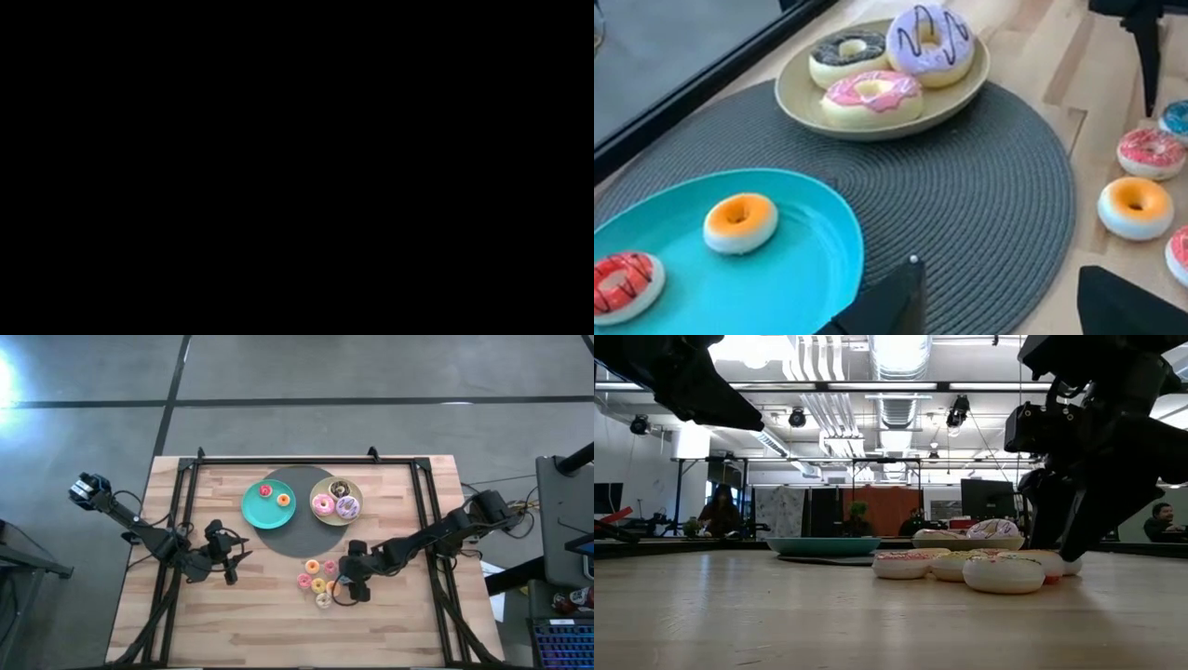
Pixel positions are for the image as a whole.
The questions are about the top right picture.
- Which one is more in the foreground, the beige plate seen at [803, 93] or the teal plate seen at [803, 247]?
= teal plate
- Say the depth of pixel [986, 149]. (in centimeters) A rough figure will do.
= 39
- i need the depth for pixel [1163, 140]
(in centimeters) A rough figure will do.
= 34
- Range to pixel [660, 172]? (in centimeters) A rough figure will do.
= 44
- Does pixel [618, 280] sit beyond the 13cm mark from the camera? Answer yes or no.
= Yes.
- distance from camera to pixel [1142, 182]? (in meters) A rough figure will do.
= 0.31
